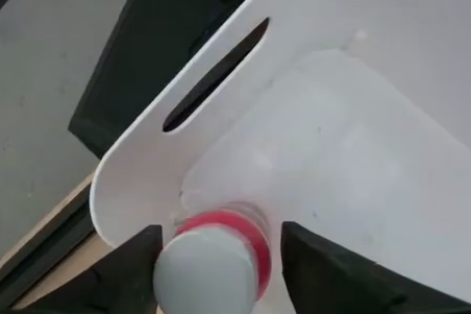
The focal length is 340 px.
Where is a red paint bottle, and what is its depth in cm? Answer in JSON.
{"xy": [219, 265], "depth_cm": 8.4}
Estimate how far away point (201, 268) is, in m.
0.085
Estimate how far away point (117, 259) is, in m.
0.079
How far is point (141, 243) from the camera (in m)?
0.089
